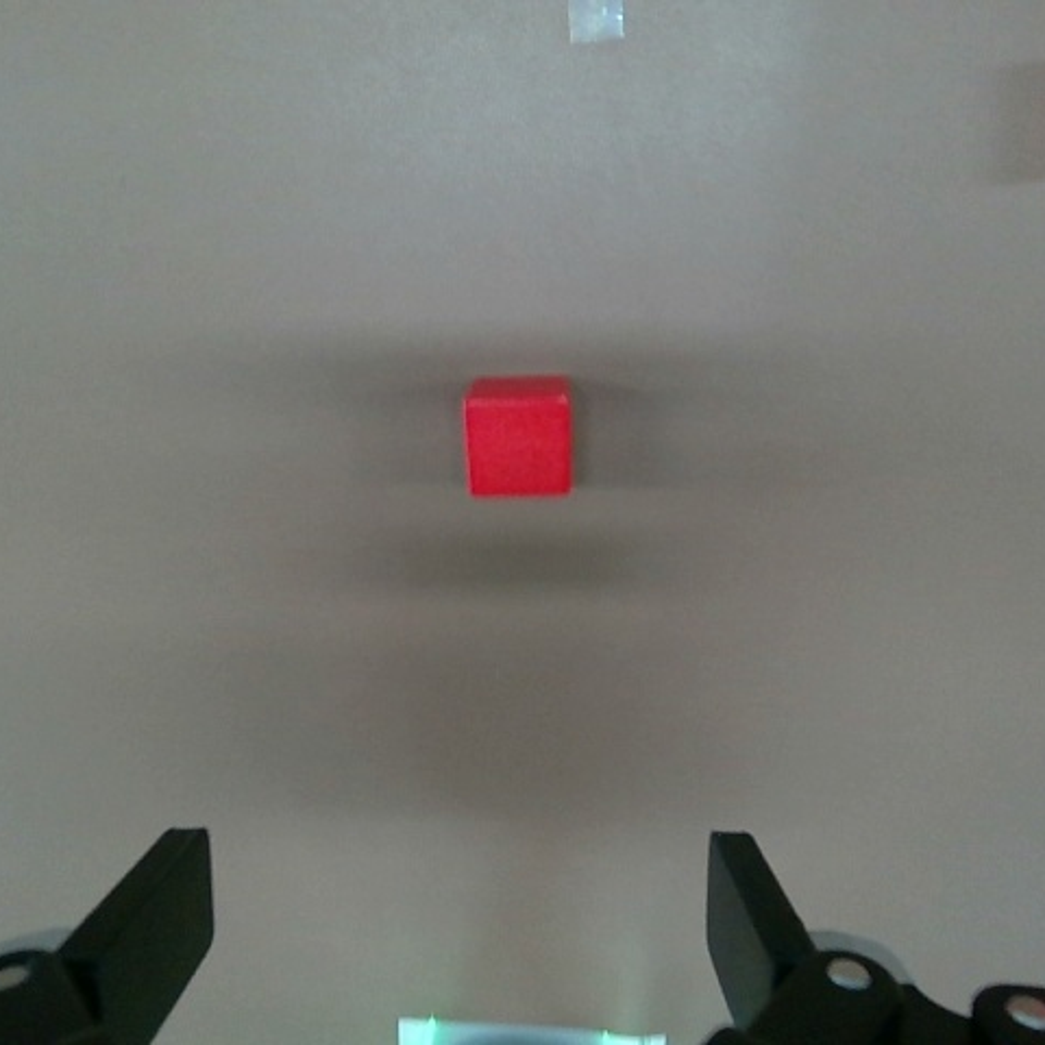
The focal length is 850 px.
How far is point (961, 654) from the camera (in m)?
0.48
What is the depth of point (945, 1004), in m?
0.58
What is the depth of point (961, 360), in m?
0.42
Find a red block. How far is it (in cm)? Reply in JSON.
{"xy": [517, 414], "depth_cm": 38.8}
